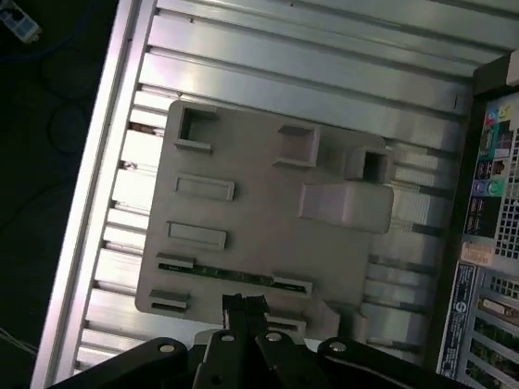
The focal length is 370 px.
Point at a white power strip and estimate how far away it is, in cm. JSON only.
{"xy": [7, 12], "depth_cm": 116.5}
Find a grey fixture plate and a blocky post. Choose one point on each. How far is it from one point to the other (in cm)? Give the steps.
Grey fixture plate: at (250, 223), depth ≈ 35.4 cm
Blocky post: at (348, 205), depth ≈ 22.2 cm
Offset in the image plane ≈ 5.7 cm
Depth offset = 35.4 − 22.2 = 13.2 cm
Total distance = √(offset in the image plane² + depth offset²) = √(5.7² + 13.2²) = 14.4 cm
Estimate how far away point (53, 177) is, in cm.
117.1
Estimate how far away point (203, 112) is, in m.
0.33
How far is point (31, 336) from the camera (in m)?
1.15
